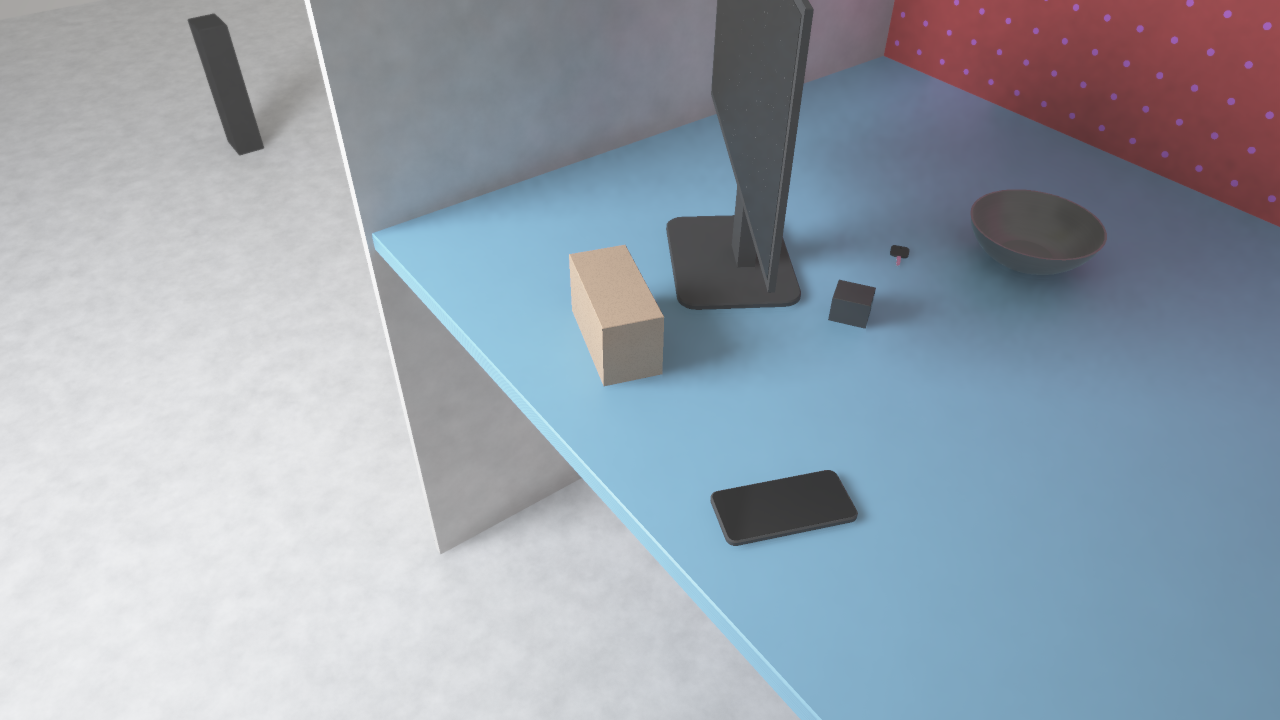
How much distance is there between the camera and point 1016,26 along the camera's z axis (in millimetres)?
1564

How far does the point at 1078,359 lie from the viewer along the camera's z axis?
1.114m

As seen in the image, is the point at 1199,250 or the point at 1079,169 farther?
the point at 1079,169

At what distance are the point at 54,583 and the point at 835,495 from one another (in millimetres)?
1650

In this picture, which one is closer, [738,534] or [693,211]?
[738,534]

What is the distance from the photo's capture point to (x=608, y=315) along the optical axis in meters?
1.025

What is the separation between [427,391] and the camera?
1.559 m

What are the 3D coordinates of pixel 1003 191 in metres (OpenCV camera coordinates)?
(0.541, -0.251, 1.308)

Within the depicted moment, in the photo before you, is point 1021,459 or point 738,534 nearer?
point 738,534

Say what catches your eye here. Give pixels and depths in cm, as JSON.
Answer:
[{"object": "monitor", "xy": [758, 157], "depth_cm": 100.8}, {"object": "phone", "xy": [782, 507], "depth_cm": 92.1}]

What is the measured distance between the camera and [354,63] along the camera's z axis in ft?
3.802

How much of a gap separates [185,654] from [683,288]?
3.984 feet

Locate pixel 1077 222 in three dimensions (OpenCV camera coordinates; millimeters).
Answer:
(637, -200, 1281)

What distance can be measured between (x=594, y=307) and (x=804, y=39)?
15.29 inches

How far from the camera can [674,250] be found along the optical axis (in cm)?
127.0

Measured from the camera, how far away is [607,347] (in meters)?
1.029

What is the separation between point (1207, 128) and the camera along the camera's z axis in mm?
1376

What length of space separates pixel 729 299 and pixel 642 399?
0.218 metres
